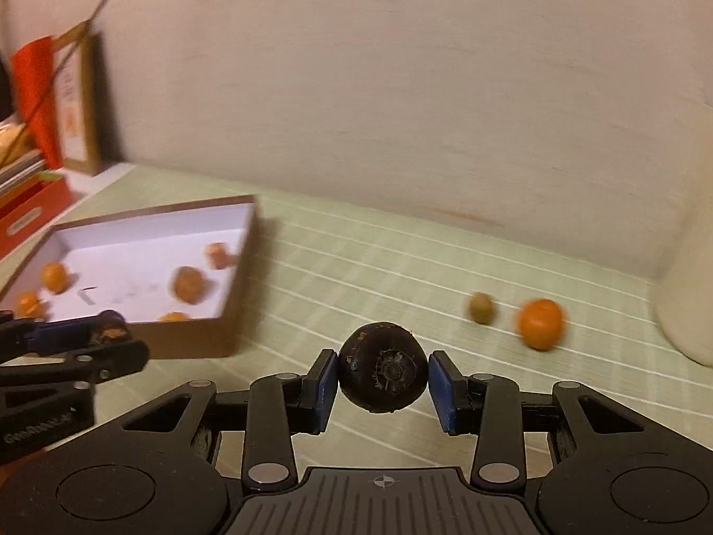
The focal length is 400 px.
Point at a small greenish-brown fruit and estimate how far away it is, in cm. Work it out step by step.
Location: (480, 307)
Opposite edges: (466, 304), (497, 313)
Apparent size = √((497 − 466)² + (313 − 304)²) = 32 px
Real size ≈ 2.8 cm
Distance = focal length × real size / apparent size = 400 × 2.8 / 32 = 35.0 cm
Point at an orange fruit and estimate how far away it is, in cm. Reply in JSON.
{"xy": [541, 323], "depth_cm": 29.2}
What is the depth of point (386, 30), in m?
0.388
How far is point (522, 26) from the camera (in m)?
0.325
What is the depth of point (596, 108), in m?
0.335
